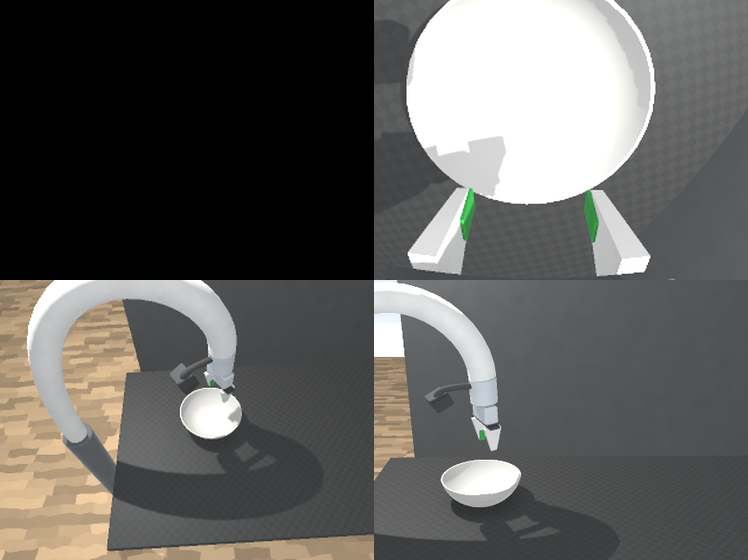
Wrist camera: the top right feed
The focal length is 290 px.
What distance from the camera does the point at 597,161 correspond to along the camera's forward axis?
255 mm

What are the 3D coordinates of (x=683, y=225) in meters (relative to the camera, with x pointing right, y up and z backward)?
(0.290, -0.204, -0.634)

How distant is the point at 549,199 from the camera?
0.250 meters

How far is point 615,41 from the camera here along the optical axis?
0.213 m

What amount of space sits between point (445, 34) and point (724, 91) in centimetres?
28.3

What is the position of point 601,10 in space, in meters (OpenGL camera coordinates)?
(0.029, 0.090, -0.191)

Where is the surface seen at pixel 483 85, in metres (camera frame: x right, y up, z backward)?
(-0.067, 0.047, -0.246)

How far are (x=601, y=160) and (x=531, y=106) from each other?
78 mm

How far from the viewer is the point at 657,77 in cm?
26.9

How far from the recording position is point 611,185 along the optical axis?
1.079 feet

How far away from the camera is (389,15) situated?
206 millimetres

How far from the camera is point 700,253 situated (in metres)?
0.555

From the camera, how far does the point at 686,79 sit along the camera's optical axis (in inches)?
10.79

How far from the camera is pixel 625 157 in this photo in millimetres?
238
